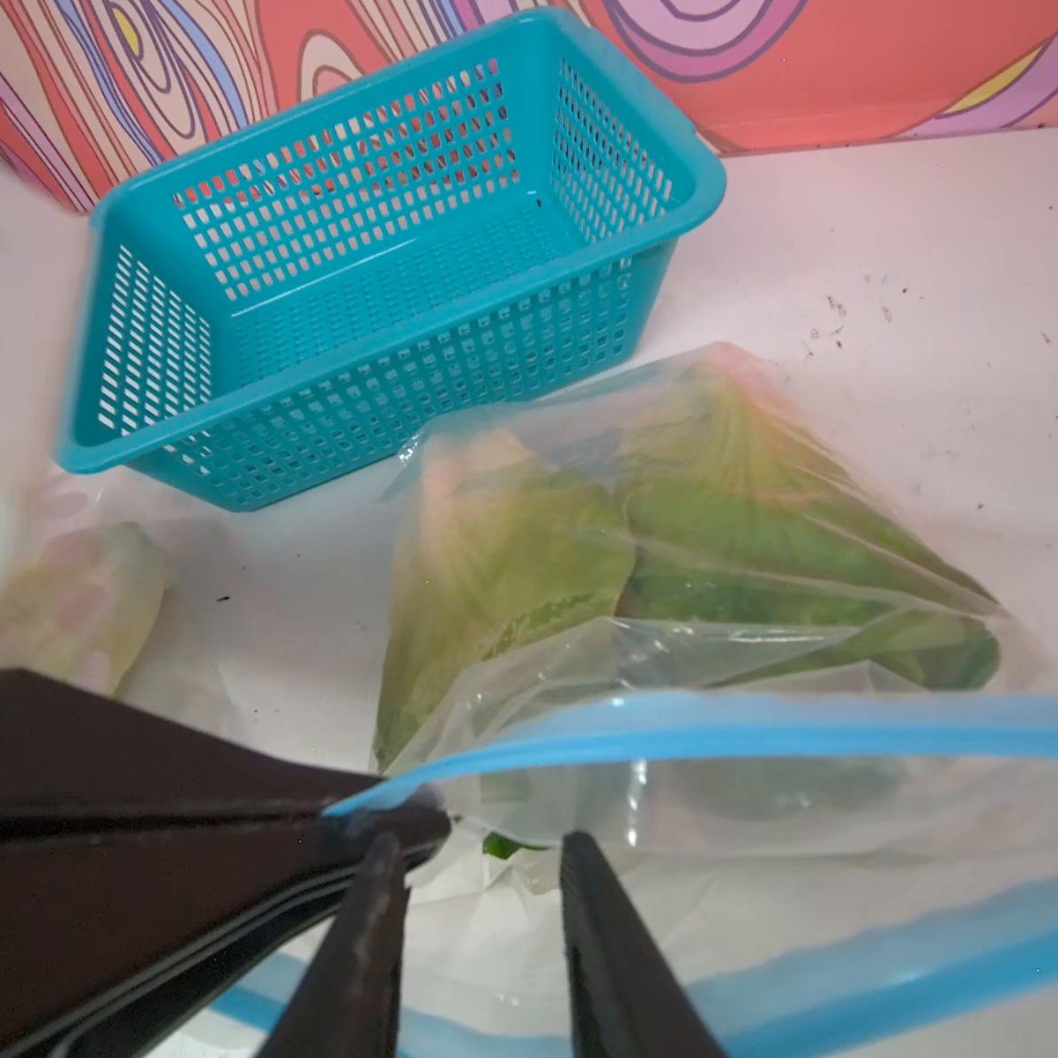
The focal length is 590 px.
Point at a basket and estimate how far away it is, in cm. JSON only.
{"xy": [395, 258], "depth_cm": 48.8}
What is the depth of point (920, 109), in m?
0.433
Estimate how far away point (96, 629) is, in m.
0.296
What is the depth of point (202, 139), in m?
0.593
